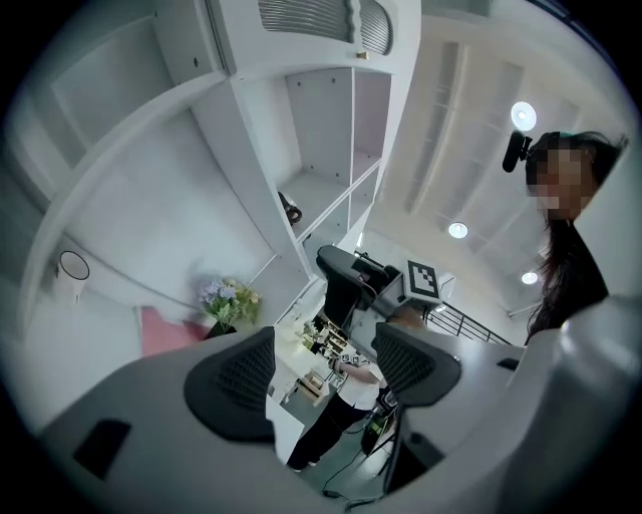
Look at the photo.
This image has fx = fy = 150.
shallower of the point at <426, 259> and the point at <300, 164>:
point at <300, 164>
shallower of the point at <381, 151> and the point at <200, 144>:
point at <200, 144>
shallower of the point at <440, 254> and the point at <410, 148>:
point at <410, 148>
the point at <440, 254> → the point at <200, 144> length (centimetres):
692.2
